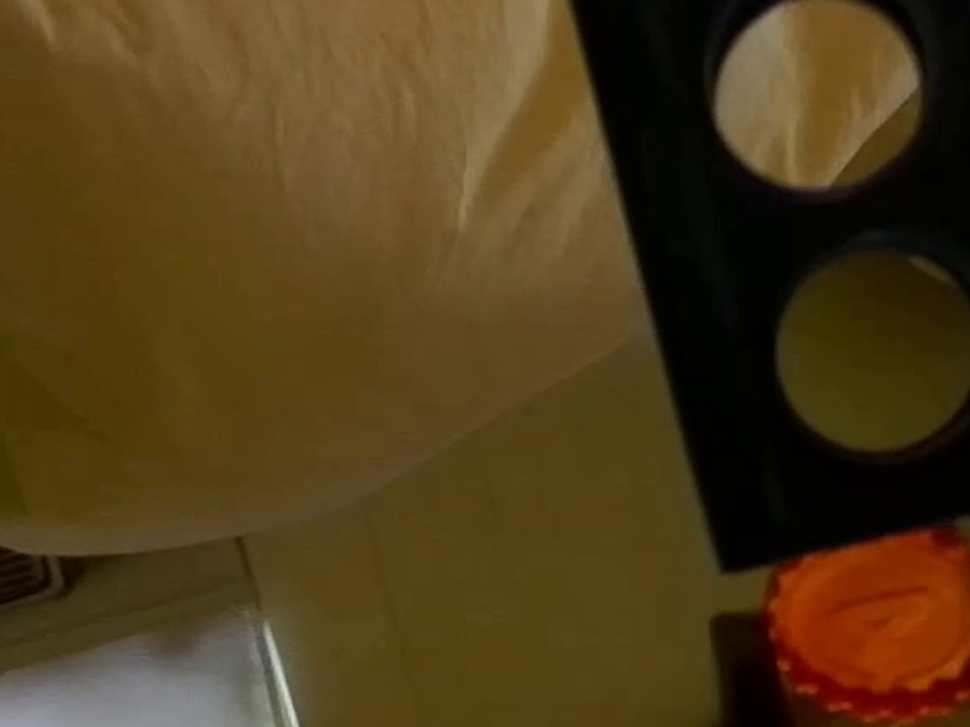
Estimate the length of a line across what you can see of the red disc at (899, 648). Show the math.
Actual span ≈ 2.3 cm
Opposite edges: (874, 541), (916, 722)
Span in the image = √((916 - 874)² + (722 - 541)²) = 186 px
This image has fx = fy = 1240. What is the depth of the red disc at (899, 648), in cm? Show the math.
Depth = focal length · actual span / span in the image = 1240 · 2.3 / 186 = 15.3 cm
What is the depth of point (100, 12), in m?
0.35
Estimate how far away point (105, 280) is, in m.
0.41
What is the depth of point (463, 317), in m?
0.47
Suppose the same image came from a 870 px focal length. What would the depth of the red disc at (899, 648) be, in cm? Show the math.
Depth = focal length · actual span / span in the image = 870 · 2.3 / 186 = 10.8 cm
